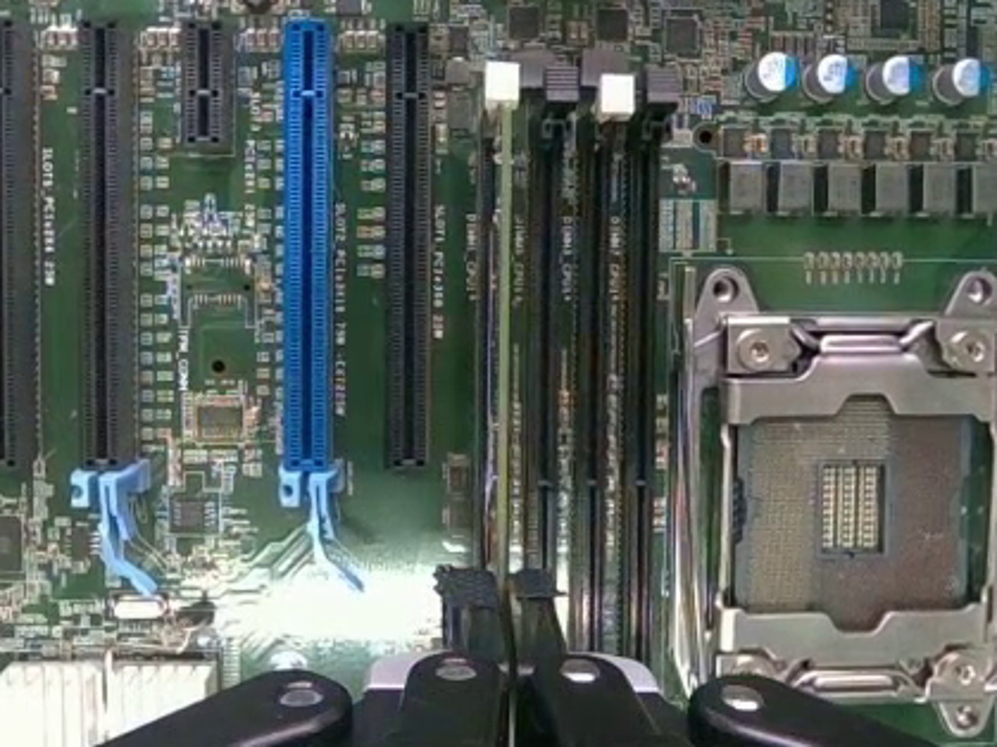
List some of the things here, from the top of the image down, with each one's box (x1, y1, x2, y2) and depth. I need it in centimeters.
- blue PCIe slot: [278, 19, 338, 507]; 18.9 cm
- black PCIe slot: [79, 21, 138, 466]; 19.1 cm
- black PCIe slot: [181, 21, 236, 157]; 18.7 cm
- black PCIe slot: [385, 24, 433, 469]; 19.3 cm
- black memory slot: [621, 69, 681, 661]; 17.8 cm

